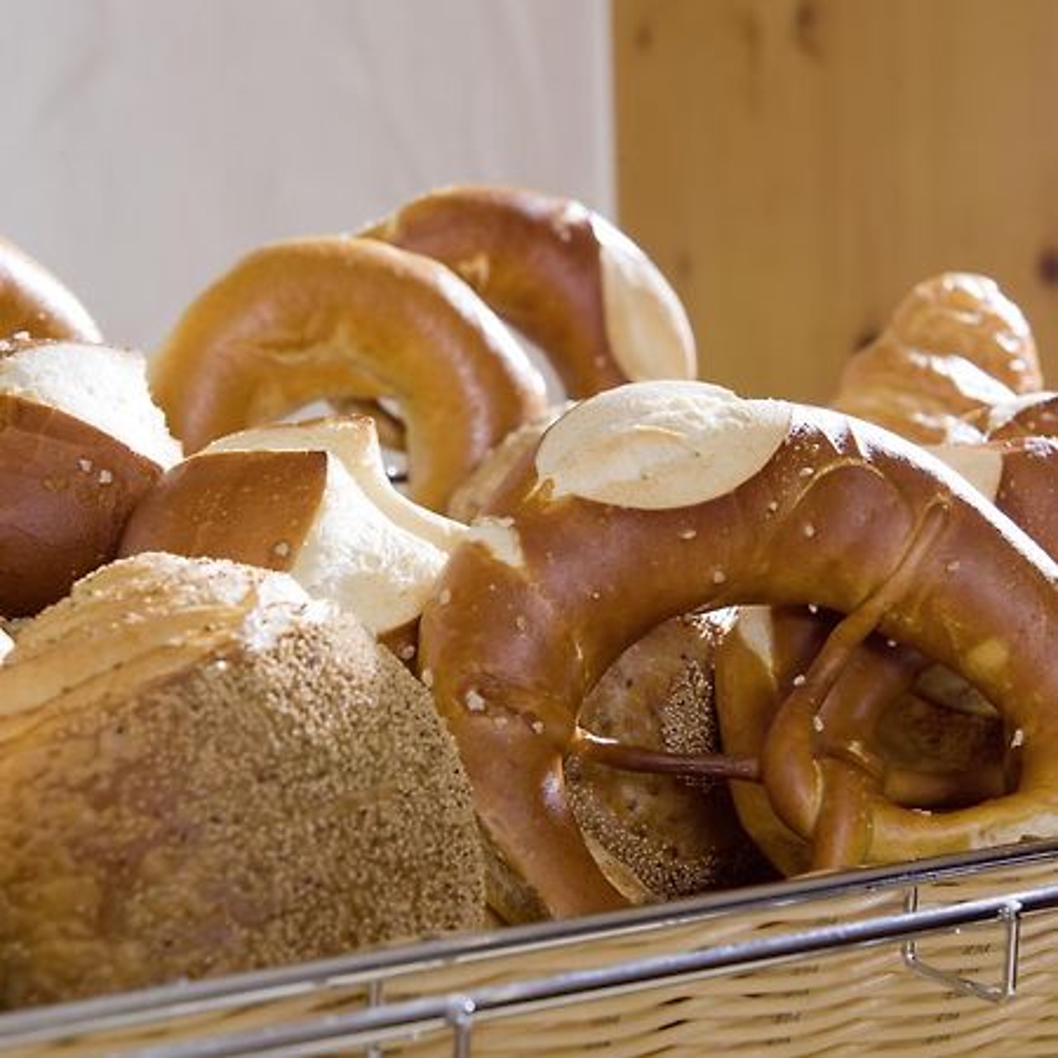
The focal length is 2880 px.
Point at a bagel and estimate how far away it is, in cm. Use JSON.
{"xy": [349, 356], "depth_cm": 86.3}
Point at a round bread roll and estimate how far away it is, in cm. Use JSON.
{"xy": [304, 518], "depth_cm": 69.0}
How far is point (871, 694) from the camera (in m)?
0.696
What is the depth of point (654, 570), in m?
0.664
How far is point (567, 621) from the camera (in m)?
0.660
